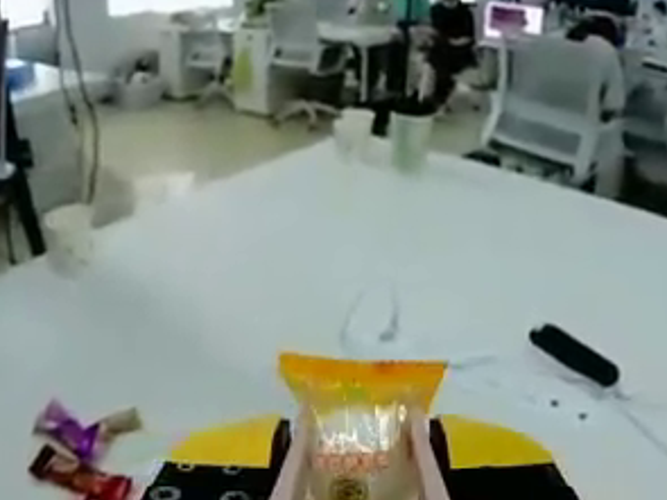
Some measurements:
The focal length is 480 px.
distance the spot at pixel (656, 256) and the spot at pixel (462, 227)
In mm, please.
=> 343 mm
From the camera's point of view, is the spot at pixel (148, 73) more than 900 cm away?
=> No
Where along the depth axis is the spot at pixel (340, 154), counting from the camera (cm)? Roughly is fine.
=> 101 cm
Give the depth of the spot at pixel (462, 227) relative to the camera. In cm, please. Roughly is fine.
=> 75 cm
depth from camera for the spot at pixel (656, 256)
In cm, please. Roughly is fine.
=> 67 cm
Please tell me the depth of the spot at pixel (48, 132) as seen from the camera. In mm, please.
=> 2136 mm
